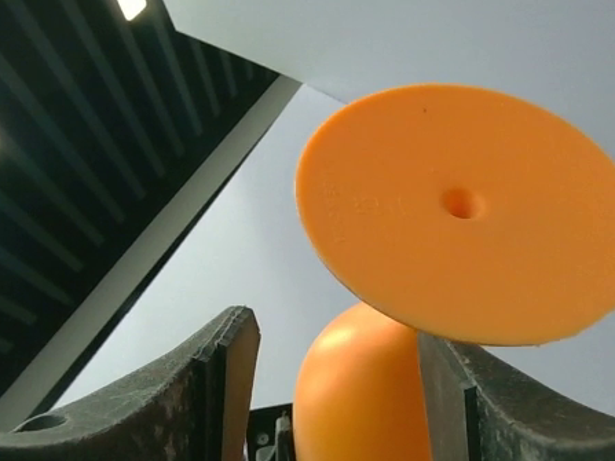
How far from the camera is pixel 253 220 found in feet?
2.779

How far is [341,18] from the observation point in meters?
0.741

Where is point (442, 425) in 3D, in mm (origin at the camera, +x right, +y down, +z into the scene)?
(26, 38, 102)

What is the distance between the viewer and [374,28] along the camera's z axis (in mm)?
720

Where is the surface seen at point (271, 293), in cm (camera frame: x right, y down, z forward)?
(-5.1, 9.3, 79.6)

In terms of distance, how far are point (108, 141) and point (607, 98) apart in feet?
7.673

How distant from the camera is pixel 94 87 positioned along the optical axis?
7.745 feet

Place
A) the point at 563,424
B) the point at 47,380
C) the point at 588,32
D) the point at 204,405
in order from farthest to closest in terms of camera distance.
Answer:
the point at 47,380, the point at 588,32, the point at 204,405, the point at 563,424

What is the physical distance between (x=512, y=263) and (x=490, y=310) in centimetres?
1.2

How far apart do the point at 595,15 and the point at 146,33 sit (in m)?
2.314

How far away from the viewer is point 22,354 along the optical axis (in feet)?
8.450

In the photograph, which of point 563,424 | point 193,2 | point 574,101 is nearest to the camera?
point 563,424

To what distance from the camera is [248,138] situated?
2951 millimetres

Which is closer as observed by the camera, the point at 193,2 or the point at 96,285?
the point at 193,2

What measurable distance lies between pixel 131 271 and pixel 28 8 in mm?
1199

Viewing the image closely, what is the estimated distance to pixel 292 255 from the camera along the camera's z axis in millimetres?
818

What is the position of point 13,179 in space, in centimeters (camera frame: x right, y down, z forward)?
(-112.2, -19.2, 216.3)

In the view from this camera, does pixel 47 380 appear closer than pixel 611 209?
No

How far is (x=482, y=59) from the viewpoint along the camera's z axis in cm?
66.0

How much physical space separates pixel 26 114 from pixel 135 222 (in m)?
0.807

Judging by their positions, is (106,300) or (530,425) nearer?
(530,425)

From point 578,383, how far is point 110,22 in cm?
226.5

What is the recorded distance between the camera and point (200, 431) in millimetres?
97
